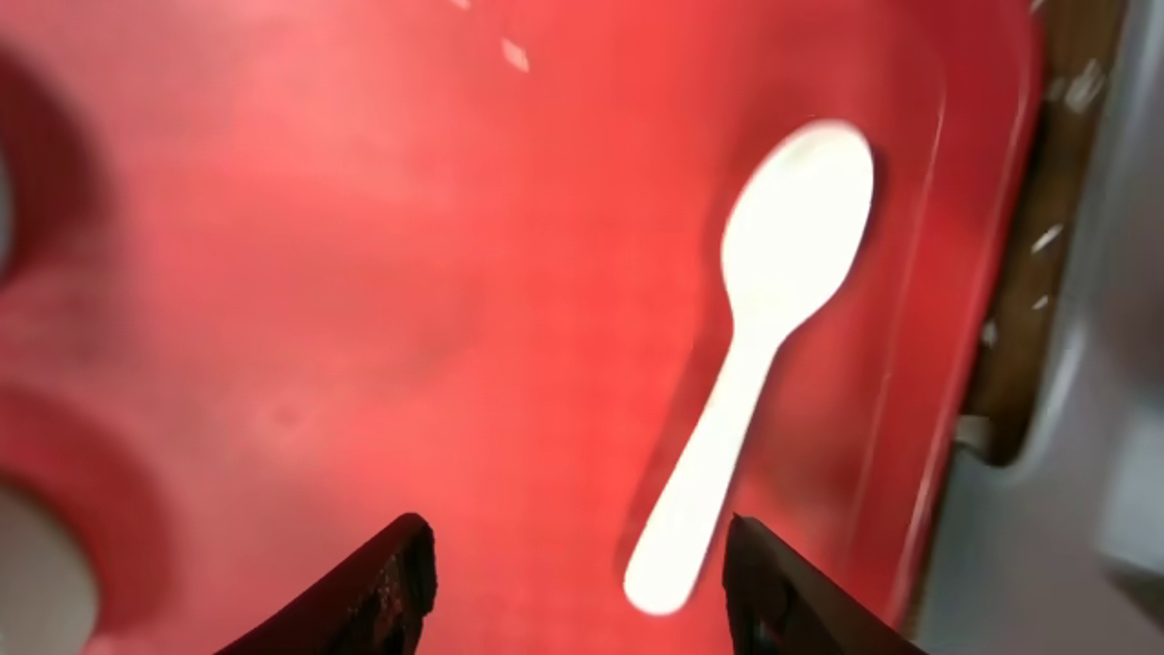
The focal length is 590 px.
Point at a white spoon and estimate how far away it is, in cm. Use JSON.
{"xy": [797, 219], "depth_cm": 15.1}
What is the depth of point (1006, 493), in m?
0.156
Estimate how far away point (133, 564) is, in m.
0.242
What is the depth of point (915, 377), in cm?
16.4
